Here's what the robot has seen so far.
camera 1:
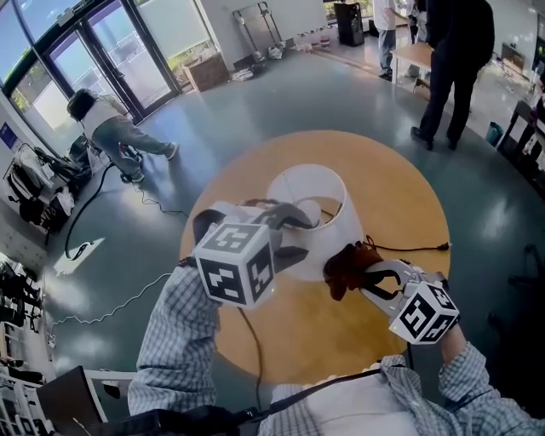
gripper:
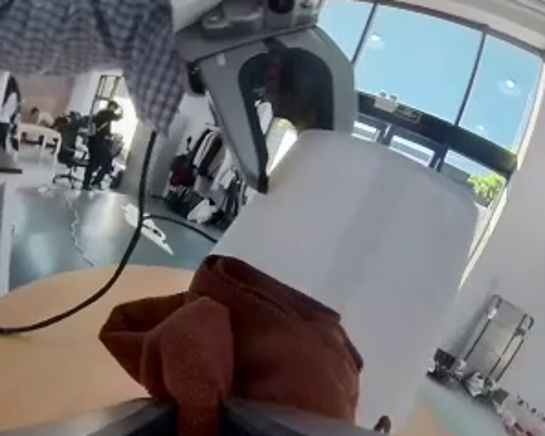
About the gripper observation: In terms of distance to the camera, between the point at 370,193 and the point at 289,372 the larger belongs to the point at 370,193.
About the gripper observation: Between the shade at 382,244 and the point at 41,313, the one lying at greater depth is the point at 41,313.
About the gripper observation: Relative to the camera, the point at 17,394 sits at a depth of 19 cm.
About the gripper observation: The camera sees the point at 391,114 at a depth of 365 cm.
